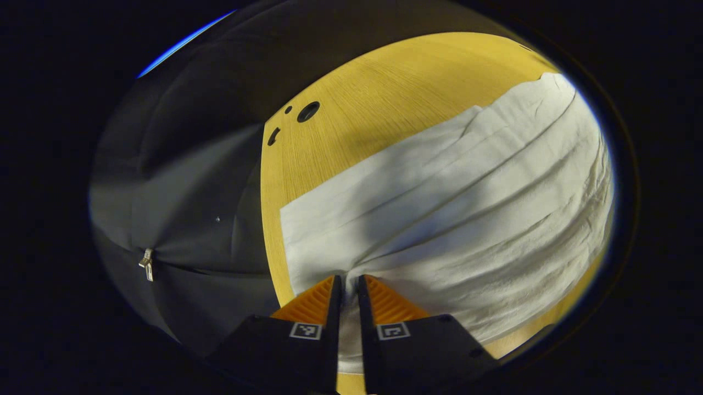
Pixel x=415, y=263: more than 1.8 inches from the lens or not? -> yes
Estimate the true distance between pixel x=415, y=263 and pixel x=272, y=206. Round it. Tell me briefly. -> About 8 inches apart.
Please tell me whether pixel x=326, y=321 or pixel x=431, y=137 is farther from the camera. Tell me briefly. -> It's pixel x=431, y=137.
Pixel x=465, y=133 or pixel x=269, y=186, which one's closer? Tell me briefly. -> Closer: pixel x=465, y=133
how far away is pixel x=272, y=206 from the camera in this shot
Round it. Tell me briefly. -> Estimated at 10 inches.
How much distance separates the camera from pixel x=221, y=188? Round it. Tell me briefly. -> Roughly 15 inches.
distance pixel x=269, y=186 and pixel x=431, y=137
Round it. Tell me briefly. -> approx 10 inches
